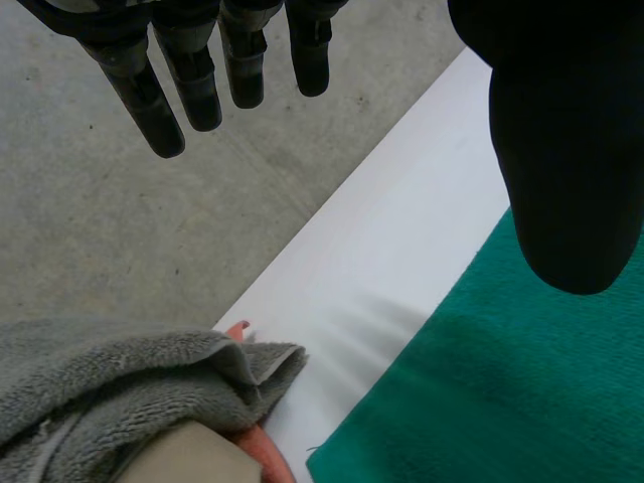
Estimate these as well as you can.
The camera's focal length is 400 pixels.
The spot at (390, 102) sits 71.4 cm from the camera.
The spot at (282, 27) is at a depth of 62.1 cm.
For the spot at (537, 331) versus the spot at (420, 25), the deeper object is the spot at (420, 25).
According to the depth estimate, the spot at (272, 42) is 61.7 cm from the camera.
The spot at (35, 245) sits 51.6 cm from the camera.
